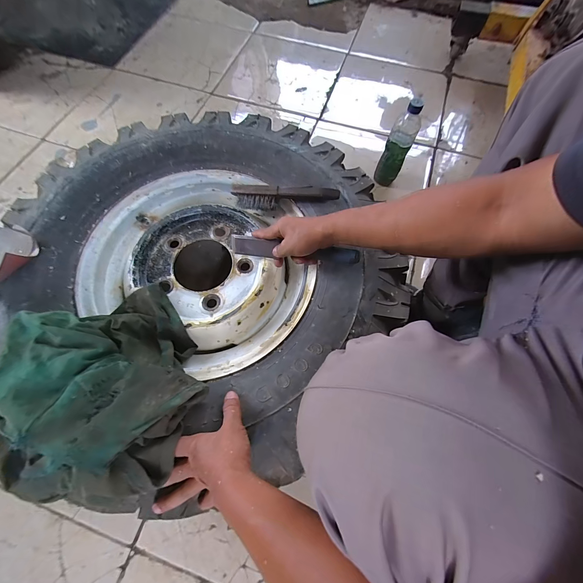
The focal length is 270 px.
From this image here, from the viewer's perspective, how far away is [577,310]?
0.26 metres

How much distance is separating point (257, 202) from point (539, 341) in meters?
0.48

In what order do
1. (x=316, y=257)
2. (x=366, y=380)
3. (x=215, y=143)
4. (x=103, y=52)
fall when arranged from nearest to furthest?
1. (x=366, y=380)
2. (x=316, y=257)
3. (x=215, y=143)
4. (x=103, y=52)

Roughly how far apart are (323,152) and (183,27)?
1.08m

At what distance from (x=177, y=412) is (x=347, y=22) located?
157.3cm

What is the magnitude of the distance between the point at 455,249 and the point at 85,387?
0.47 metres

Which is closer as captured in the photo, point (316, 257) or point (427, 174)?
point (316, 257)

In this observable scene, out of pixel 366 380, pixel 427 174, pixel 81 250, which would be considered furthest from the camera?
pixel 427 174

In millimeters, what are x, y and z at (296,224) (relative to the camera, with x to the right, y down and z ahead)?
(8, -105, 417)

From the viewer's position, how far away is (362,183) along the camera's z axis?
0.56 metres

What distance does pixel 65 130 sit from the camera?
873 millimetres

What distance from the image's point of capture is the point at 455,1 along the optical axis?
111.2 cm

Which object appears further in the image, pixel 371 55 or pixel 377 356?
pixel 371 55

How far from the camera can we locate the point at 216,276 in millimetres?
714

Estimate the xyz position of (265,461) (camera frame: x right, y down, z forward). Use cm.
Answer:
(-3.6, 23.8, 37.4)

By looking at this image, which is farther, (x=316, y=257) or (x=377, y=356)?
(x=316, y=257)

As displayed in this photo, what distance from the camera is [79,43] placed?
3.454ft

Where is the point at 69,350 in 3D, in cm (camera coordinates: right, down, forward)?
(-30.3, 8.1, 36.7)

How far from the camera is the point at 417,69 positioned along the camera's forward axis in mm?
1018

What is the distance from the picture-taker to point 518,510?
120mm

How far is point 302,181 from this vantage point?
553 mm

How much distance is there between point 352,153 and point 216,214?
531 mm

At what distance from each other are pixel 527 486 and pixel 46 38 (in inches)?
70.19
